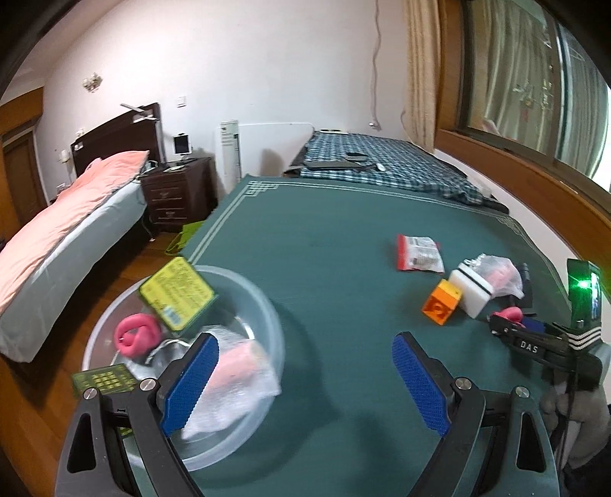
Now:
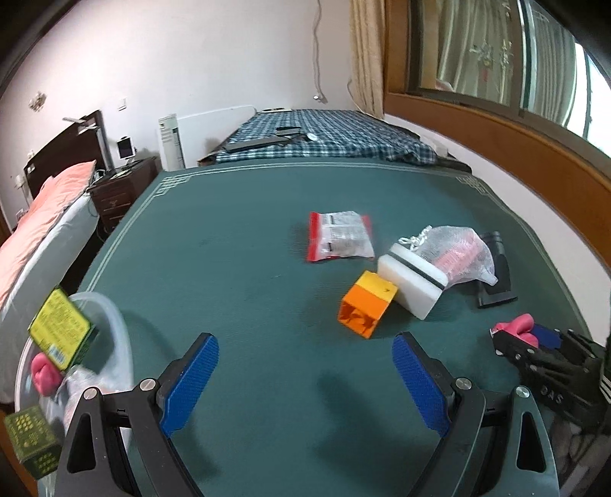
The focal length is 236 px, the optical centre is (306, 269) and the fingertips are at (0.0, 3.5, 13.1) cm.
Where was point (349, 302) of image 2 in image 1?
[436, 297]
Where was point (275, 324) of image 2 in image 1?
[380, 309]
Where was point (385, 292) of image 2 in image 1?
[455, 294]
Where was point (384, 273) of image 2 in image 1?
[454, 281]
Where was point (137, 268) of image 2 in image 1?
[247, 255]
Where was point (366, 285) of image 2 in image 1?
[444, 287]
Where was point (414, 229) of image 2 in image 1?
[470, 255]
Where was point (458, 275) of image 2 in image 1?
[498, 290]
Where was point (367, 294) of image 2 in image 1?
[445, 293]
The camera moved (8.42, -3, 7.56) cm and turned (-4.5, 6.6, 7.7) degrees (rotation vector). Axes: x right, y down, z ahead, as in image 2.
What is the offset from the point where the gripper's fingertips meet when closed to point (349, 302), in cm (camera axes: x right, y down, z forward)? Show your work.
Match in image 1: (436, 297)
Lens distortion: too large to triangulate
Estimated depth ~ 17.0 cm
Right of the camera ~ 3.2 cm
Down from the camera ~ 2.5 cm
Offset = (right, down, depth) - fingertips = (3.2, 2.5, 17.0) - (0.0, 3.5, 13.1) = (3.2, -1.0, 3.9) cm
Between the fingers? no
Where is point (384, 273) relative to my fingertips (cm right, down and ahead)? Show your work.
Match in image 1: (454, 281)
Lens distortion: too large to triangulate
Estimated depth ~ 18.4 cm
Right of the camera ~ 6.3 cm
Down from the camera ~ 0.3 cm
Offset = (right, down, depth) - fingertips = (6.3, 0.3, 18.4) - (0.0, 3.5, 13.1) = (6.3, -3.2, 5.3) cm
Between the fingers? no
